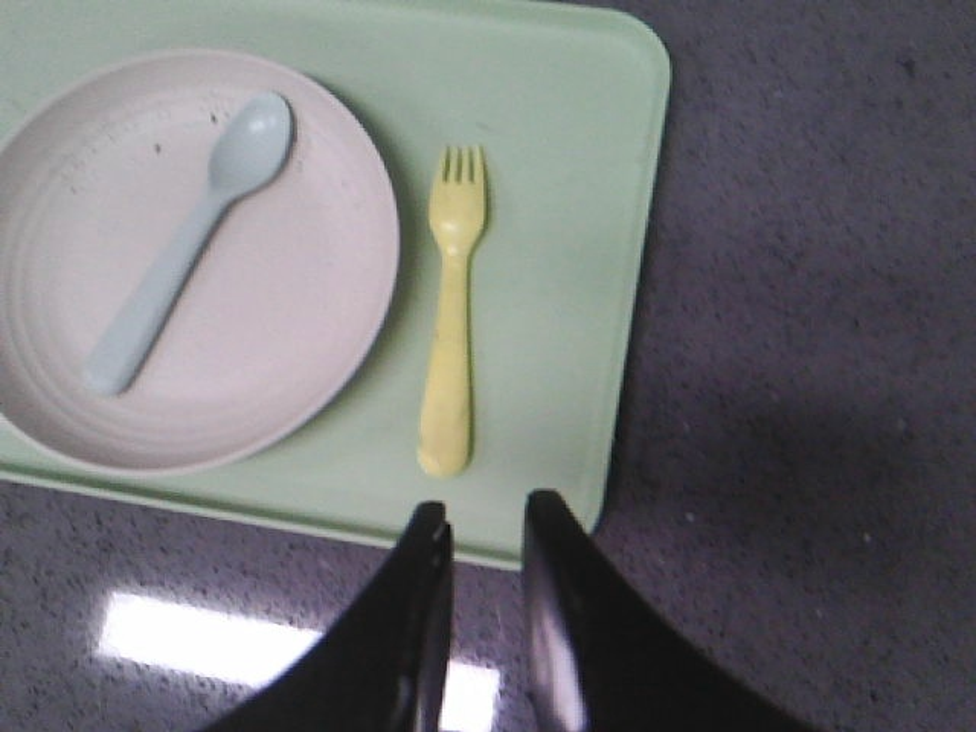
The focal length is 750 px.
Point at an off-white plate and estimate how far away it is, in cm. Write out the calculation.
Location: (279, 313)
Edges: (199, 51), (199, 467)
Size in pixels = 467 - 51 = 416 px
Real size ~ 19.0 cm
Distance from the camera = focal length * real size / size in pixels = 750 * 19.0 / 416 = 34.3 cm
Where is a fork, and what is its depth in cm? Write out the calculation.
Location: (455, 212)
Edges: (445, 476), (460, 149)
Size in pixels = sqrt((460 - 445)**2 + (476 - 149)**2) = 327 px
Real size ~ 15.4 cm
Distance from the camera = focal length * real size / size in pixels = 750 * 15.4 / 327 = 35.3 cm
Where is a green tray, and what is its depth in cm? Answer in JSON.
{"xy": [557, 87], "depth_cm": 36.3}
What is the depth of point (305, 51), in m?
0.371
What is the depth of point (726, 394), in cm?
33.1
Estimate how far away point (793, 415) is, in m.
0.328
